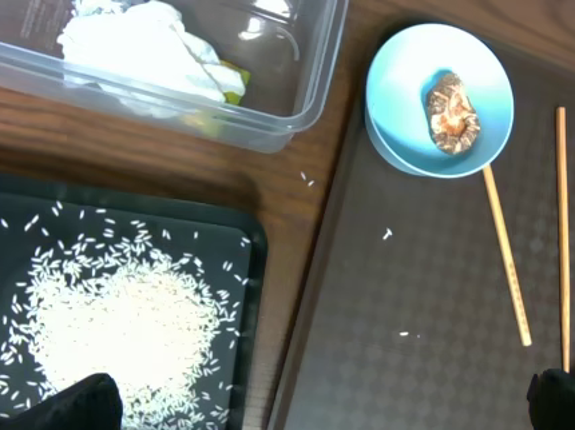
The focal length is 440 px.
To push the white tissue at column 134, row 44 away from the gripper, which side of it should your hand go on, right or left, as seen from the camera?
right

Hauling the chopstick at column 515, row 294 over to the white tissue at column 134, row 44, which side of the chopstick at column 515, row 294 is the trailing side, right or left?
right

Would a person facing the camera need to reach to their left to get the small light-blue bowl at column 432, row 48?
yes

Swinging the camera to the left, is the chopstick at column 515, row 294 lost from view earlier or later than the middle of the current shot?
earlier

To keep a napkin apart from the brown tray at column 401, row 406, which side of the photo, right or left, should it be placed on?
left

